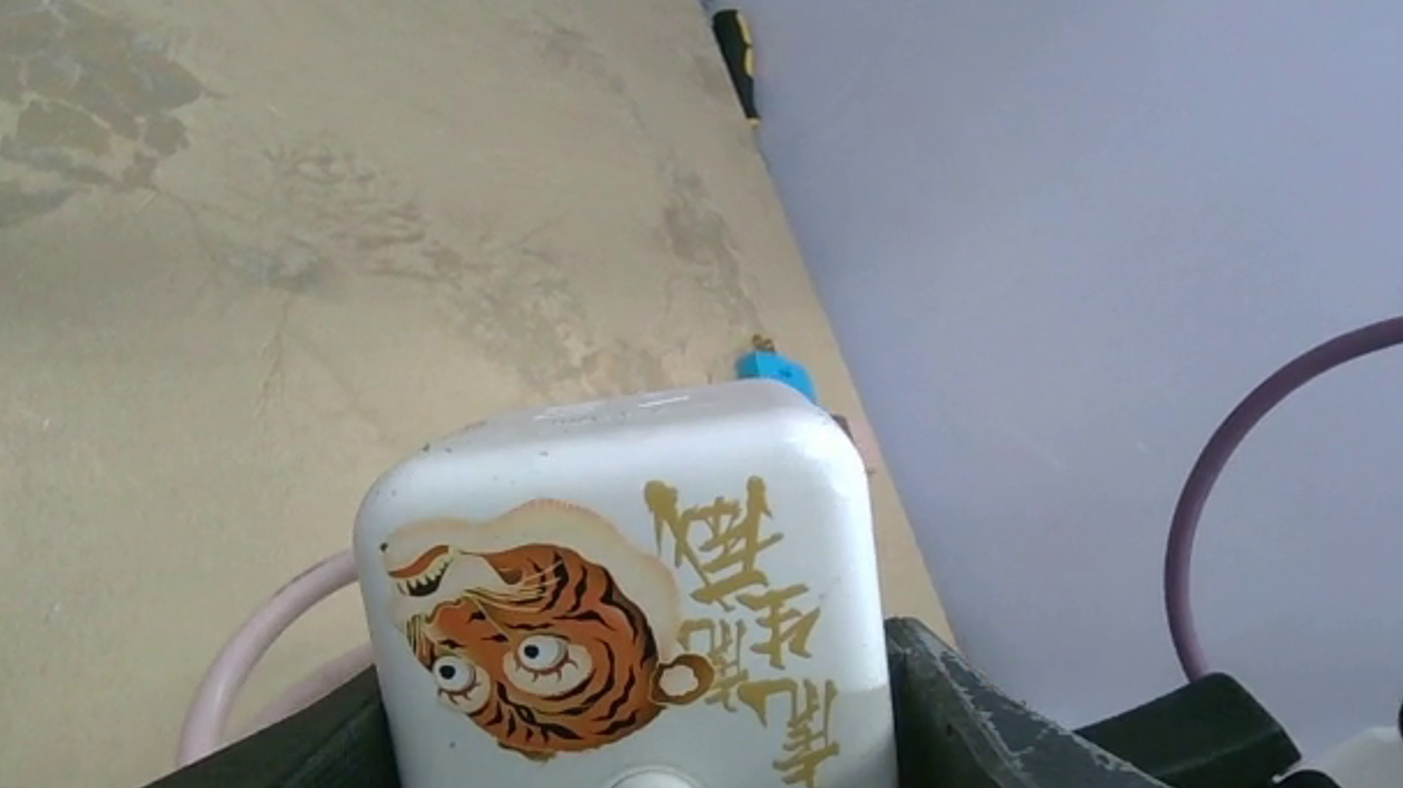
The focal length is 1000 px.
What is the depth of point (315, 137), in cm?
42.7
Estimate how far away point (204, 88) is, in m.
0.389
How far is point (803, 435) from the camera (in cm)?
10.6
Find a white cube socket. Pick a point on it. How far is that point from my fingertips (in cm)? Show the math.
Where the fingertips would meet: at (673, 634), depth ≈ 14.8 cm
White cube socket: at (620, 544), depth ≈ 10.4 cm
Forward = object depth − fingertip depth = 10.4 − 14.8 = -4.4 cm
Right of the fingertips ≈ -0.3 cm
Down from the fingertips ≈ -1.7 cm
Distance = √(forward² + right² + down²) = √((-4.4)² + (-0.3)² + (-1.7)²) = 4.7 cm
